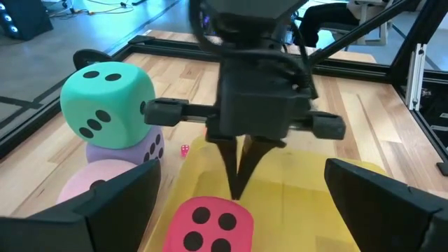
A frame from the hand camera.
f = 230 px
The separation between the fingertips and the purple die at (140, 150) measures 0.218 metres.
The lateral move that lines the hand up with the cyan die at (108, 98) is 0.132 metres left.
Depth-wise, along the approach, the cyan die at (108, 98) lies in front of the fingers by 0.134 metres.
In the pointing direction, the distance still to close between the jaws and the red die at (210, 224) is 0.075 metres.
